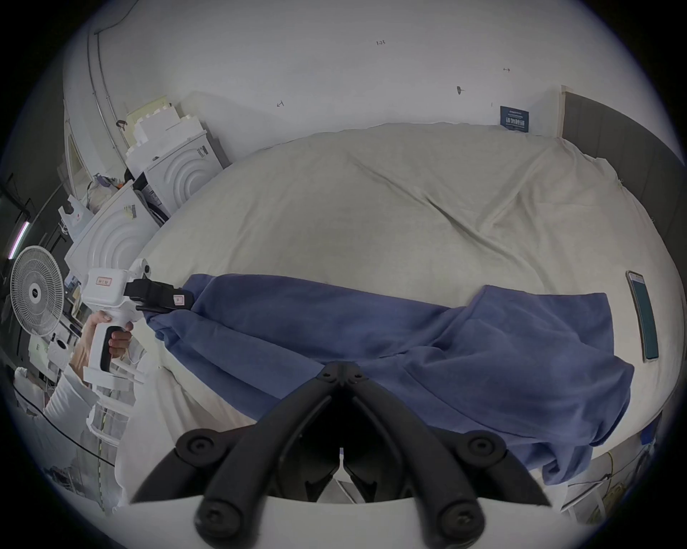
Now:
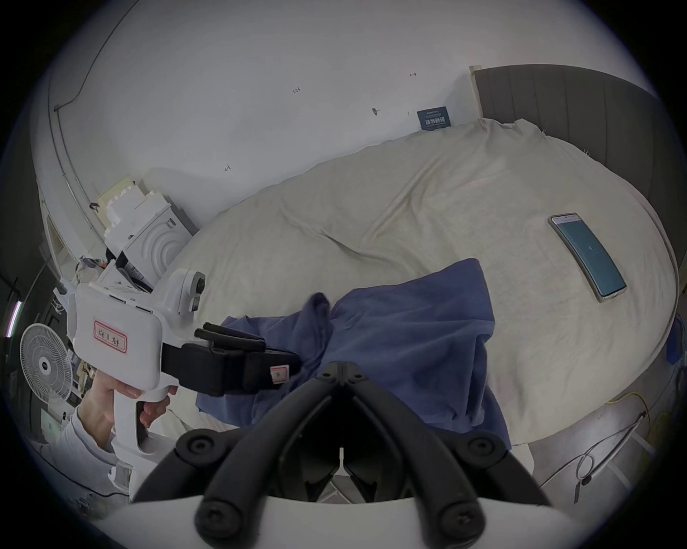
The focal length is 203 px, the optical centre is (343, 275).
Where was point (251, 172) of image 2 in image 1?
[306, 114]
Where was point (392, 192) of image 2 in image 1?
[497, 181]
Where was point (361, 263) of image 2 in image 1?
[482, 252]
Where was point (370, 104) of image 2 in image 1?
[455, 82]
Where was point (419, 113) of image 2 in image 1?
[502, 108]
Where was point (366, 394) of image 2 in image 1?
on the gripper
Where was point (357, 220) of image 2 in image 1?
[466, 198]
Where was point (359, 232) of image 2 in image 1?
[472, 213]
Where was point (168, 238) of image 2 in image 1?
[196, 166]
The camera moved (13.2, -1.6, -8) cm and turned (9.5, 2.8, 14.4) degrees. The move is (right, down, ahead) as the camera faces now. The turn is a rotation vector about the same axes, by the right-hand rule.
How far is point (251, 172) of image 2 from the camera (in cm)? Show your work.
In image 1: (306, 114)
Lens distortion: too large to triangulate
Depth ≈ 112.8 cm
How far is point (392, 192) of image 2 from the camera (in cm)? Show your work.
In image 1: (497, 181)
Lens distortion: too large to triangulate
Depth ≈ 43.0 cm
